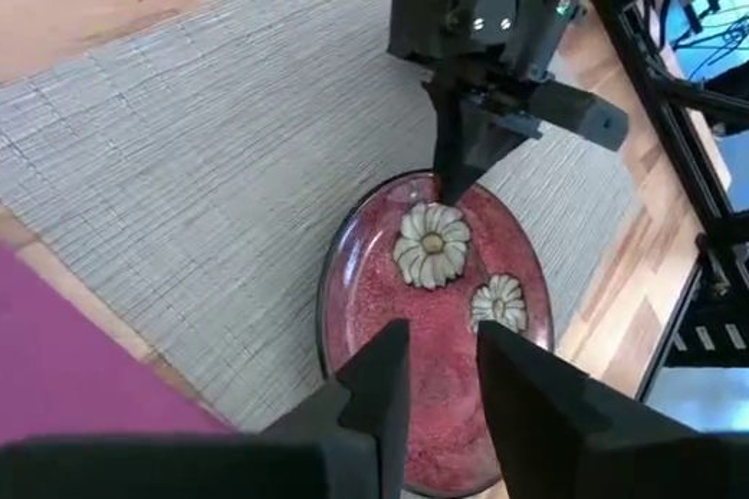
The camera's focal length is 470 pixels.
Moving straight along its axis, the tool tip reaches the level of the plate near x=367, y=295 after 18.5 centimeters.
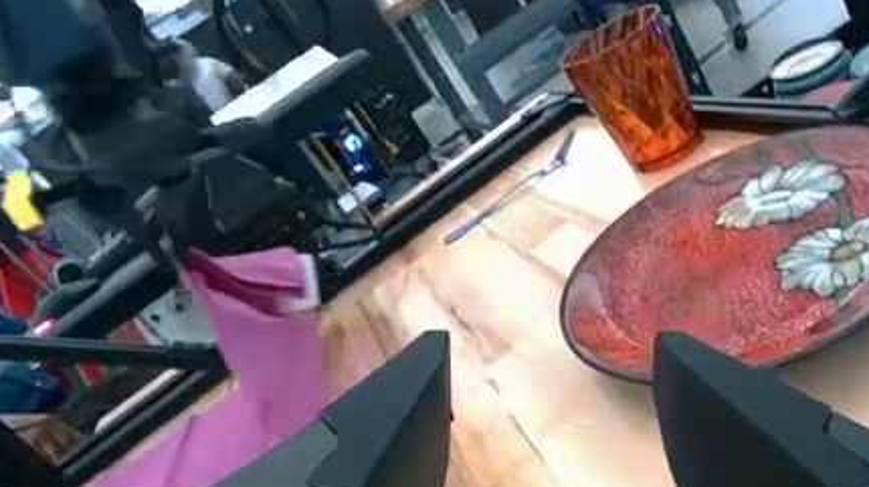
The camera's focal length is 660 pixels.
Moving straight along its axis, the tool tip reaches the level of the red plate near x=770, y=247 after 25.3 centimeters.
